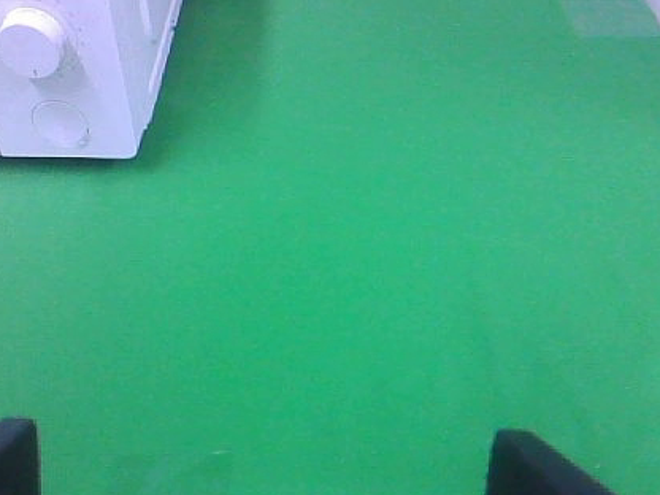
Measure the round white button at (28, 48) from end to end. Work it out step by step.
Real size ≈ 3.7 cm
Opposite edges: (17, 72), (46, 14)
Apparent size = sqrt((46 - 17)^2 + (72 - 14)^2) = 65 px
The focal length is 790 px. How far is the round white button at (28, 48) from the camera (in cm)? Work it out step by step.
Depth = focal length * real size / apparent size = 790 * 3.7 / 65 = 45.0 cm
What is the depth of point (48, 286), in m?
0.470
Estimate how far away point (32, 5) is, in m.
0.439
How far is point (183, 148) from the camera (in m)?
0.550
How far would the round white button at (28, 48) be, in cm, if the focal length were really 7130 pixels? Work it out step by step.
Depth = focal length * real size / apparent size = 7130 * 3.7 / 65 = 405.9 cm
